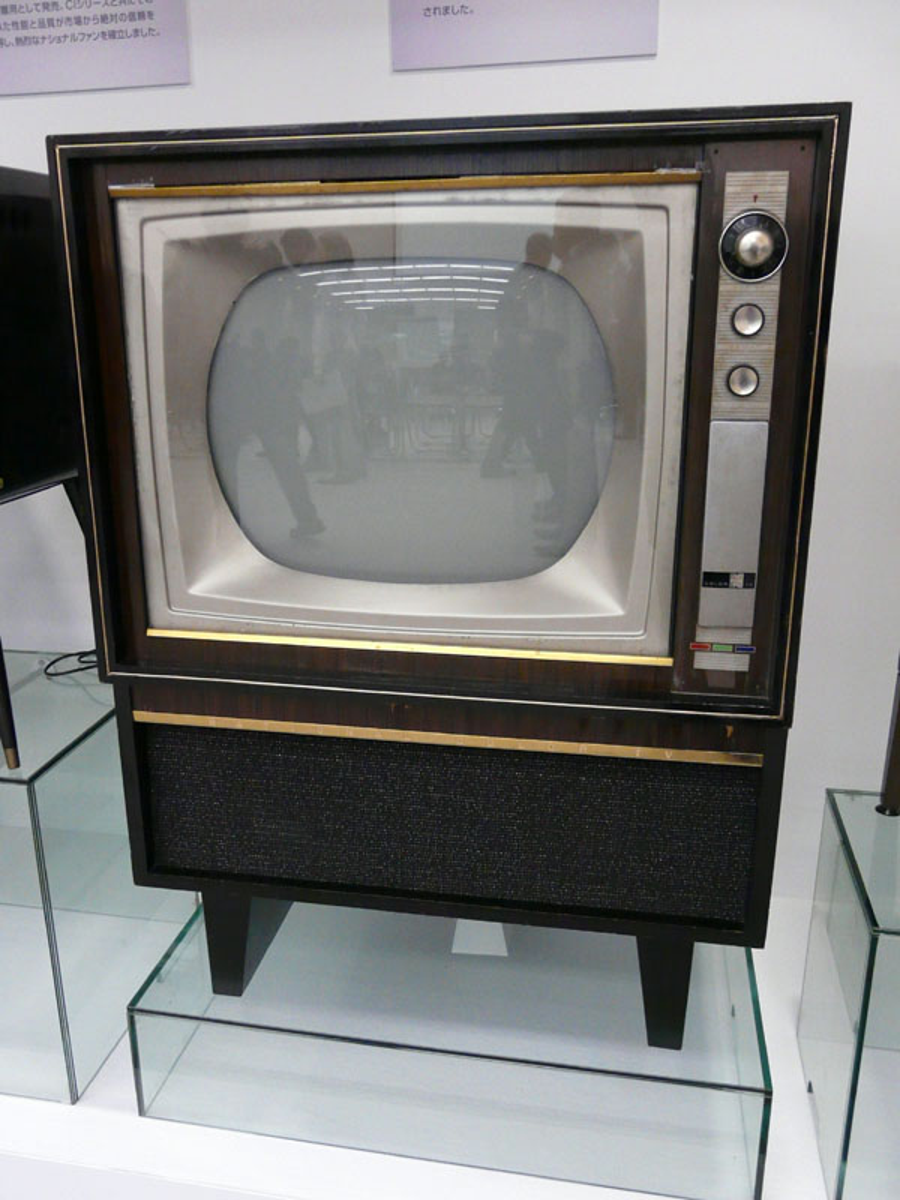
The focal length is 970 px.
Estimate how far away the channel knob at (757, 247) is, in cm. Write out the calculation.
Endpoints: (753, 210), (753, 282)
Actual size ≈ 7.0 cm
Size in the image = 282 - 210 = 72 px
Distance = focal length × actual size / size in the image = 970 × 7.0 / 72 = 94.3 cm
